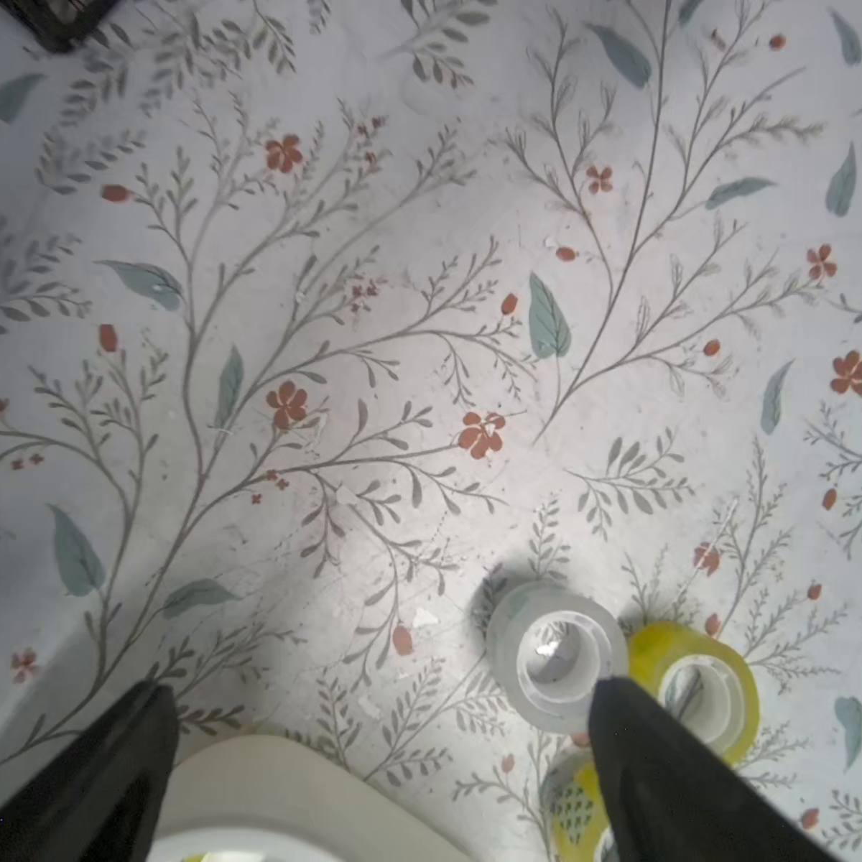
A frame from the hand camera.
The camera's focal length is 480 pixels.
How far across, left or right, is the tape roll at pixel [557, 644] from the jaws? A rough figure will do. Right by 0.07 m.
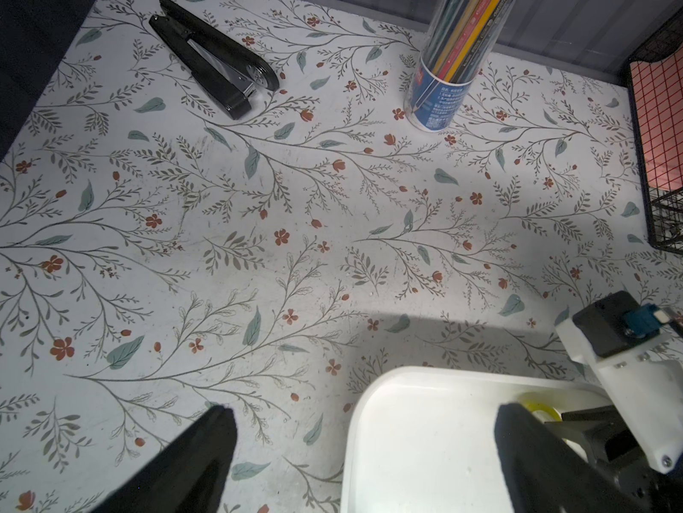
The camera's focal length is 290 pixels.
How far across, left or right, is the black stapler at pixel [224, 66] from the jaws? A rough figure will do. Left by 0.16 m.
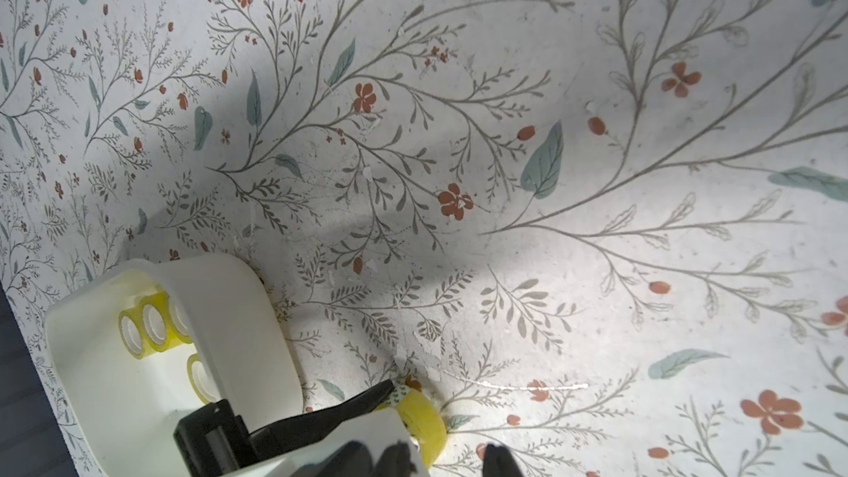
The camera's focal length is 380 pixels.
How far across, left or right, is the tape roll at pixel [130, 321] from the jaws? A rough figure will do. Left by 0.30 m.
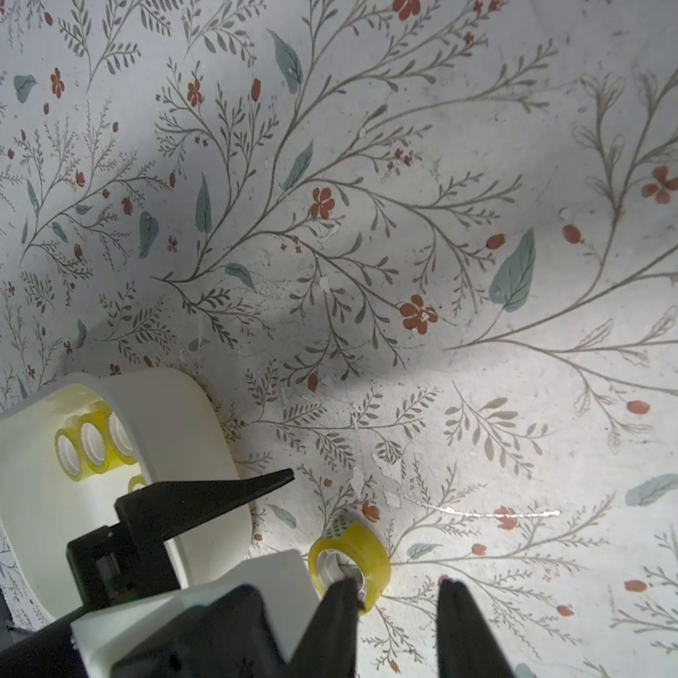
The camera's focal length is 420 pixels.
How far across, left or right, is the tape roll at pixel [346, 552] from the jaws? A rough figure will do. Left by 0.03 m.
